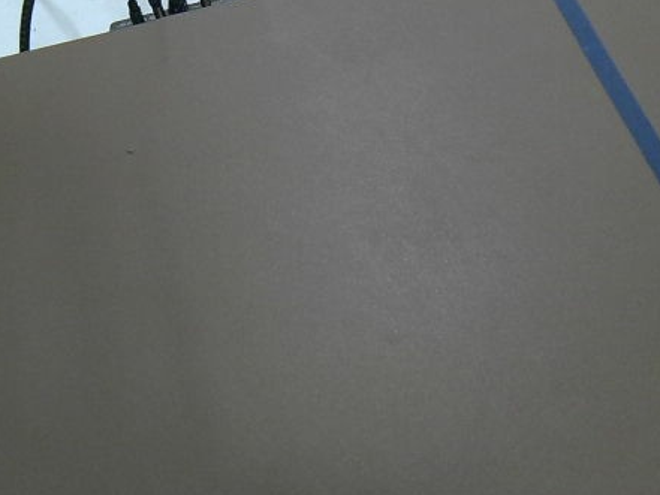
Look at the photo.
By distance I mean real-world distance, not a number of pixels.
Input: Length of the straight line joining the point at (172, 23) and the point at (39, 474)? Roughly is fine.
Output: Taking depth into account, the point at (172, 23) and the point at (39, 474) are 9 inches apart.
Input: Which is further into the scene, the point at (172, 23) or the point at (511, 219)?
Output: Comparing how far the point at (172, 23) and the point at (511, 219) are from the camera, the farther is the point at (172, 23).
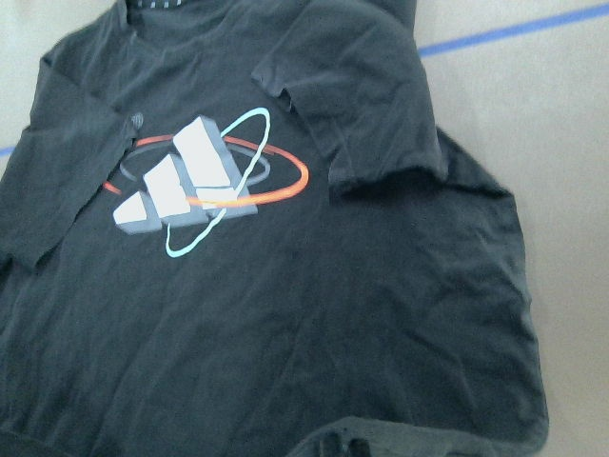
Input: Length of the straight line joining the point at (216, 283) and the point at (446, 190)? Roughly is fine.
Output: Taking depth into account, the point at (216, 283) and the point at (446, 190) are 9 inches apart.
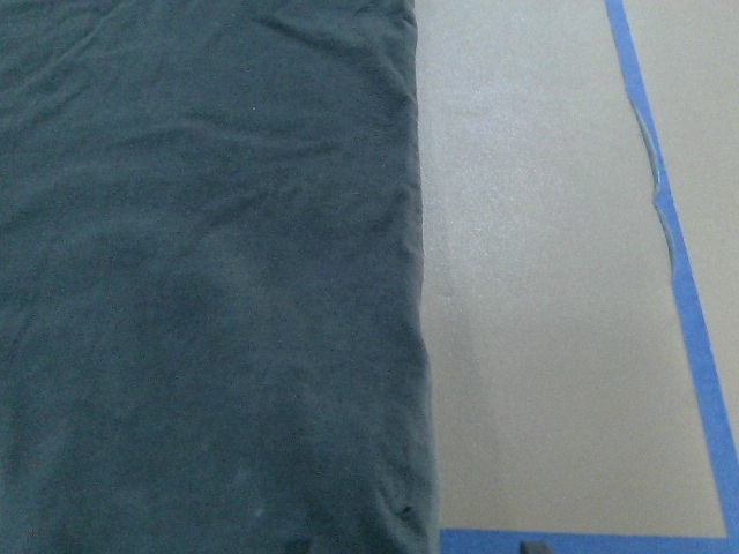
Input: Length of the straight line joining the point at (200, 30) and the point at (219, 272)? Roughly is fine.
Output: Taking depth into account, the point at (200, 30) and the point at (219, 272) are 6 inches apart.
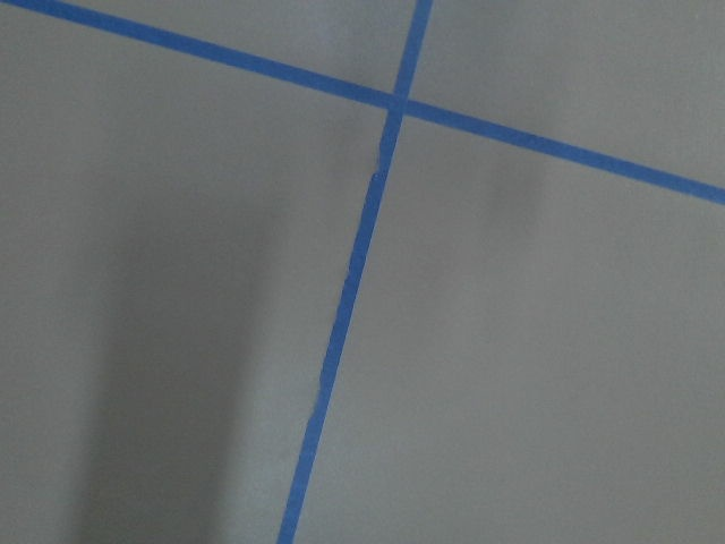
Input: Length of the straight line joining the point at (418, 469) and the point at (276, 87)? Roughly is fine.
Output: Taking depth into account, the point at (418, 469) and the point at (276, 87) are 10 inches apart.
